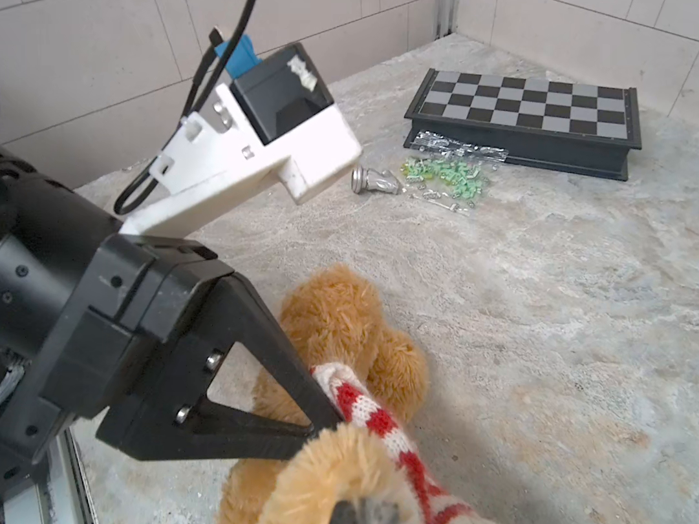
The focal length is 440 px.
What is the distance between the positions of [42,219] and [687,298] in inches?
17.60

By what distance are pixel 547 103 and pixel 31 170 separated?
20.31 inches

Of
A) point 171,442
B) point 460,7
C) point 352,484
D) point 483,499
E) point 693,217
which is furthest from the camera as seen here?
point 460,7

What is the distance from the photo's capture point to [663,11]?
539 millimetres

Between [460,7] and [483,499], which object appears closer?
[483,499]

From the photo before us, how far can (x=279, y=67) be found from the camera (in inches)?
6.31

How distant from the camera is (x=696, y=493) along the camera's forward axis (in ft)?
0.881

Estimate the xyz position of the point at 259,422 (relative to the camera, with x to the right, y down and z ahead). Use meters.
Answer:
(-0.037, 0.062, 0.178)

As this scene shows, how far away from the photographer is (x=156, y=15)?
0.561 metres

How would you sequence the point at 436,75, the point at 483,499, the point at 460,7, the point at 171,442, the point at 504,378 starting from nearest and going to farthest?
the point at 171,442, the point at 483,499, the point at 504,378, the point at 436,75, the point at 460,7

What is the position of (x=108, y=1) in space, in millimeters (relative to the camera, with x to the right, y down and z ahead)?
(-285, -287, 526)

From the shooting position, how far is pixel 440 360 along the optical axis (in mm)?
342

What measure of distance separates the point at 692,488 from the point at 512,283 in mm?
179

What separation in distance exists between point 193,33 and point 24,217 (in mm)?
536

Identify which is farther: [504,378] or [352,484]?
[504,378]

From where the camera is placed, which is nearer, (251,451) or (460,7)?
(251,451)

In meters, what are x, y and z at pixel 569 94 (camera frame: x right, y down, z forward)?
(0.262, -0.186, 0.527)

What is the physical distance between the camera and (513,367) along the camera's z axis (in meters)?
0.334

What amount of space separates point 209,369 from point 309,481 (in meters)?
0.071

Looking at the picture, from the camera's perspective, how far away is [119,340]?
0.123m

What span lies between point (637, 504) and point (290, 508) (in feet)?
0.891

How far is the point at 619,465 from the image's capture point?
11.12 inches

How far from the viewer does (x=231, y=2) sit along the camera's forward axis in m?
0.604
